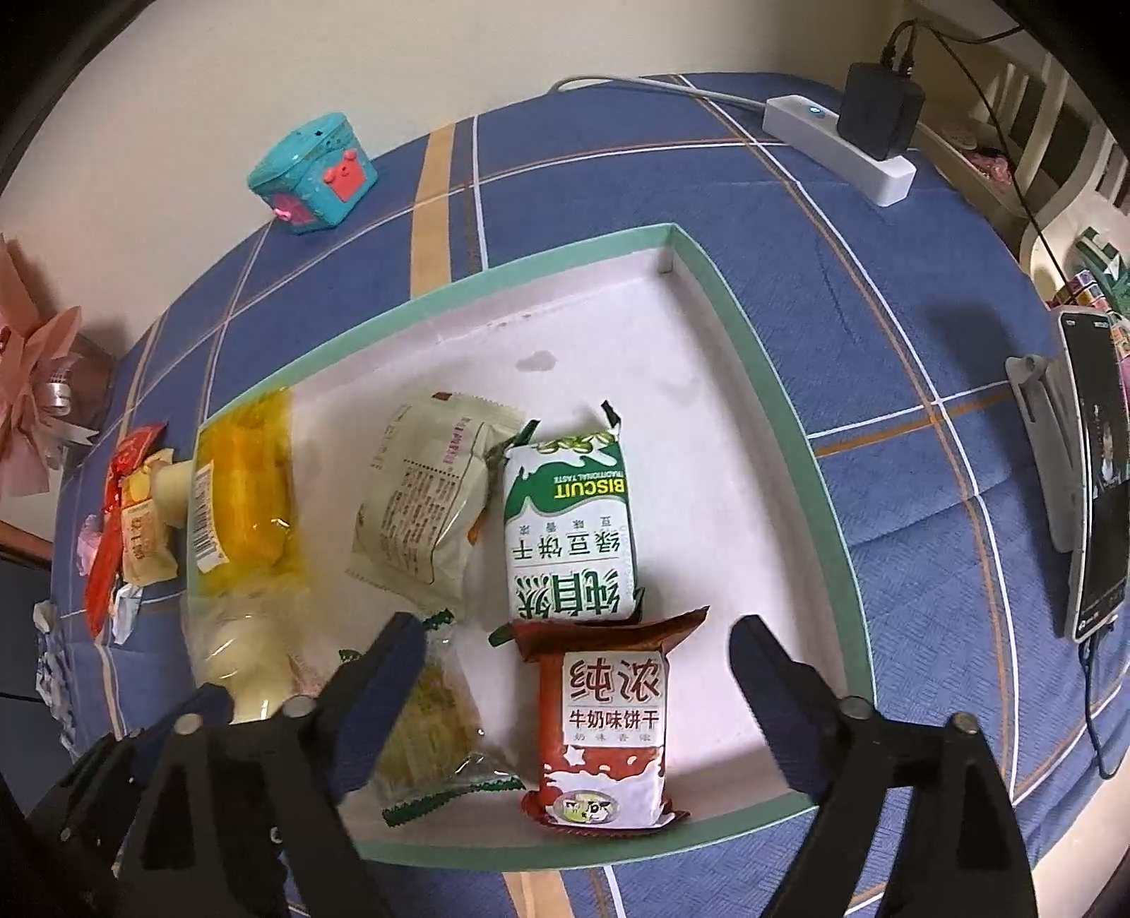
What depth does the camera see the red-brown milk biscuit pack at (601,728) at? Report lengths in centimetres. Estimated at 11.9 centimetres.
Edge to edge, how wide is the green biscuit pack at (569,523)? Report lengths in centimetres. Looks like 4.1 centimetres.
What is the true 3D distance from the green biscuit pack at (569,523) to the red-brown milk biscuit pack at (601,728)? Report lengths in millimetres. About 65 millimetres, straight-line.
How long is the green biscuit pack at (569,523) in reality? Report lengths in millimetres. Estimated 59 millimetres.
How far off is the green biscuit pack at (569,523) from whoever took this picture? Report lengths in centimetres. The camera is 13.6 centimetres from the green biscuit pack at (569,523).
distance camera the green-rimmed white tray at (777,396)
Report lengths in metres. About 0.136 metres from the camera.
